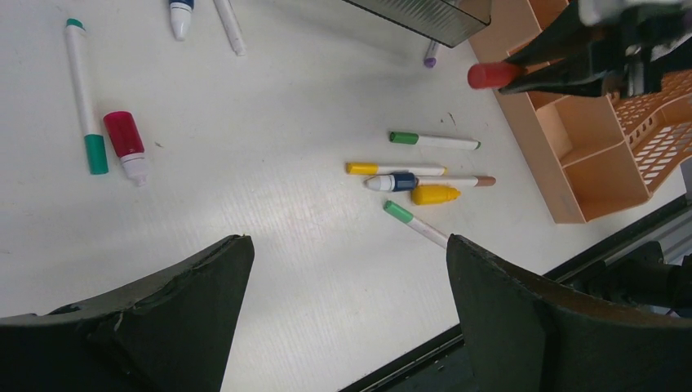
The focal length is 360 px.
Operator: Suppose a haze effect is added that grows stronger toward the top of the picture; which of the short red-capped marker at x=118, y=120 or the yellow marker at x=428, y=193 looks hazier?
Robot: the short red-capped marker
Operator: Scanning this photo from bottom to top, which do you reach first, the short red-capped marker at x=118, y=120 or the yellow marker at x=428, y=193?
Robot: the yellow marker
Operator: To shift a zoomed-in viewing window from the yellow marker at x=428, y=193 over to the short red-capped marker at x=118, y=120, would the window move left or right?
Robot: left
Operator: In image coordinates where x increases rightward, what sign, positive or negative, does the horizontal displacement from the yellow marker at x=428, y=193 to the short red-capped marker at x=118, y=120 have?
Robot: negative
